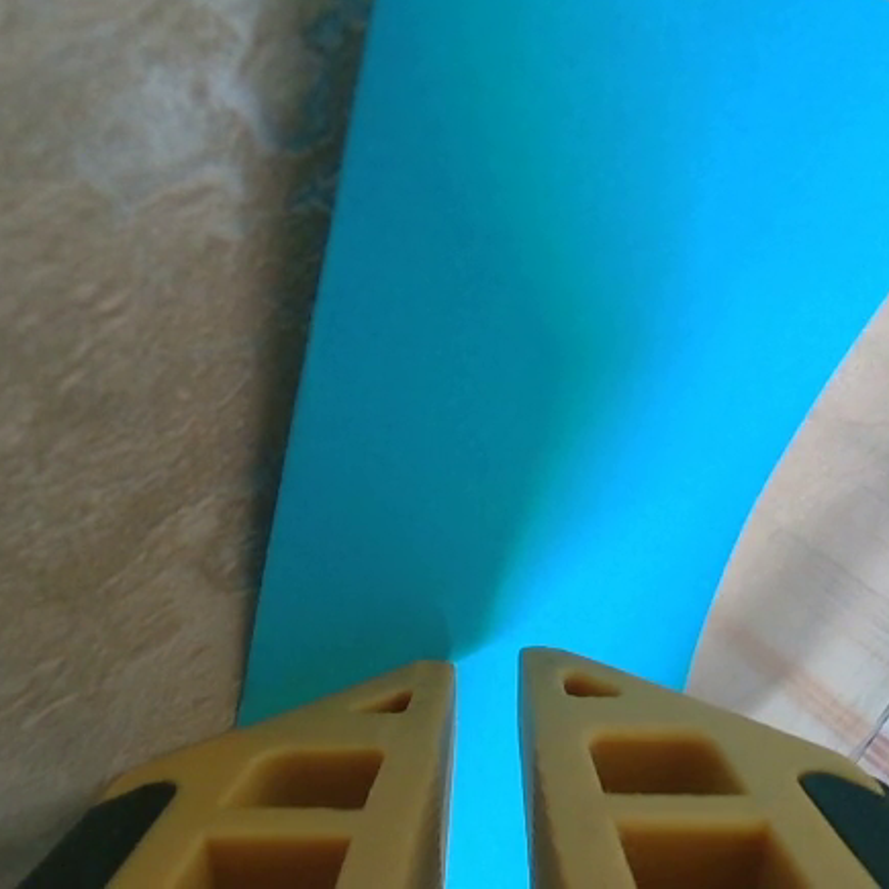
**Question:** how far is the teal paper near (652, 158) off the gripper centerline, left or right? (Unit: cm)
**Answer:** Right 1.5 centimetres.

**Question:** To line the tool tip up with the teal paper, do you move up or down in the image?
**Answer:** Up.

